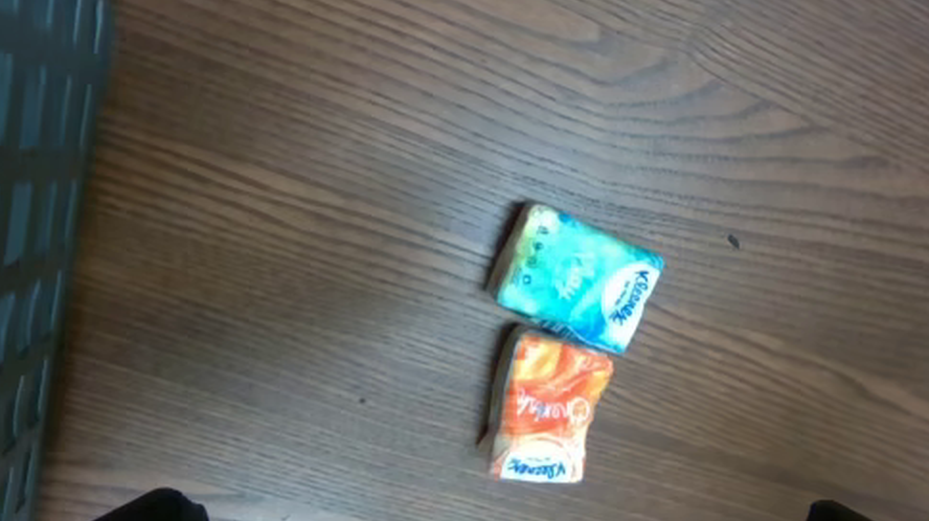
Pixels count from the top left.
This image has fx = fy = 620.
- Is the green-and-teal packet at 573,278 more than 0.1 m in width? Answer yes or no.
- no
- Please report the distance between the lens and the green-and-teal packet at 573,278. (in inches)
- ~11.9 in
